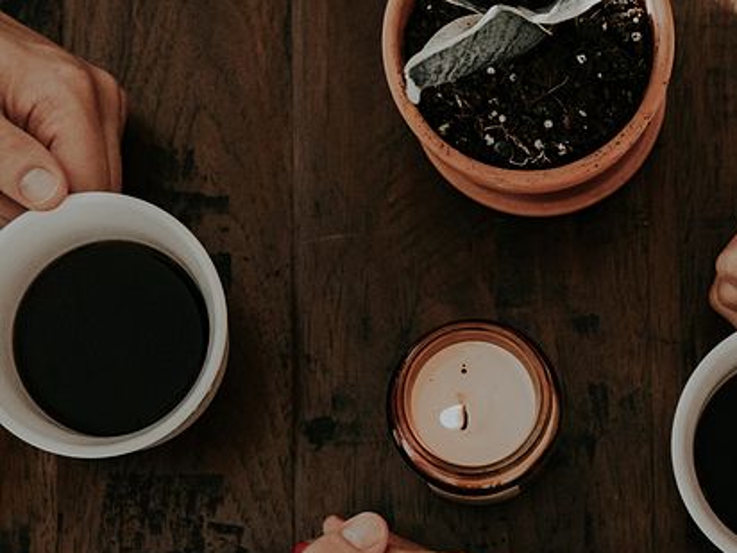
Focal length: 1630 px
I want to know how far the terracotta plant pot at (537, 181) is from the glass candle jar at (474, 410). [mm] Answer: approx. 97 millimeters
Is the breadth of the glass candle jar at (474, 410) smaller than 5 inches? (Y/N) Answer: Y
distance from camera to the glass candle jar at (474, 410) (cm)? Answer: approx. 65.3 centimeters
